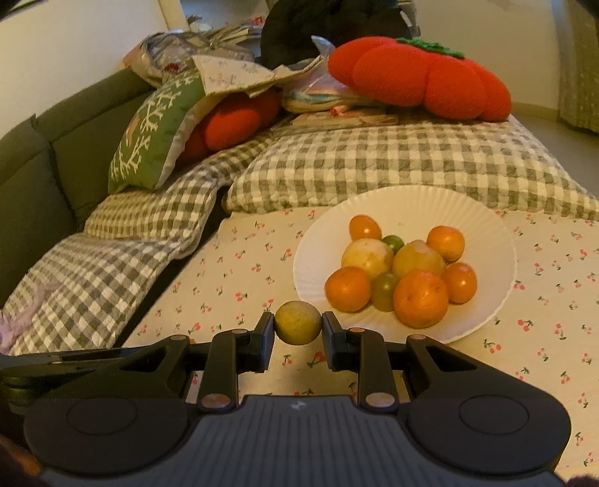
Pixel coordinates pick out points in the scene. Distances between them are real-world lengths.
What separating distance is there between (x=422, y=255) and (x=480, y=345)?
9.3 cm

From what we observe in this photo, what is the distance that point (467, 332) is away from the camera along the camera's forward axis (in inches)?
6.29

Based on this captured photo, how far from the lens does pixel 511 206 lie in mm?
280

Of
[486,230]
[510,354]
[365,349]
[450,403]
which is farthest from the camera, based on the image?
[486,230]

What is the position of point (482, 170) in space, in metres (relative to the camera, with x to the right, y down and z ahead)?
(0.239, -0.109, 0.290)

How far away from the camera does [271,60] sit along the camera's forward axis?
869mm

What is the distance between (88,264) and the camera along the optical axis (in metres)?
0.376

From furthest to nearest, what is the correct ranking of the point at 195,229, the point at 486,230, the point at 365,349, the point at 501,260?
1. the point at 195,229
2. the point at 486,230
3. the point at 501,260
4. the point at 365,349

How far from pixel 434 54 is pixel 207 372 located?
534 mm

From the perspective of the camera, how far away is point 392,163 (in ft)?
1.131

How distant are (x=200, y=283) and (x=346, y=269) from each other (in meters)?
0.218

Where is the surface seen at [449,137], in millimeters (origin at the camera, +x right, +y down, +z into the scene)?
(219, -168, 331)

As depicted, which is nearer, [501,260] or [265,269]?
[501,260]

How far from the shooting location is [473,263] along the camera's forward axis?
220 mm

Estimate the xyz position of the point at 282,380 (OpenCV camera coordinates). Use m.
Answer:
(-0.013, 0.109, 0.224)

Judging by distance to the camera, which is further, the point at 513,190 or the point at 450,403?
the point at 513,190

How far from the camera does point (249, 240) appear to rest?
0.392 metres

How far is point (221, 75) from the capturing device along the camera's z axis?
1.604 feet

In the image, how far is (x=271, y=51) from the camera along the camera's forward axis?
0.871m

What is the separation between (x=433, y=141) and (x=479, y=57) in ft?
6.511

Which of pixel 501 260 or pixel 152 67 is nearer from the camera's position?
pixel 501 260

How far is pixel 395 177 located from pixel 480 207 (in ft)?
0.421

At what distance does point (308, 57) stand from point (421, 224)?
3.061ft
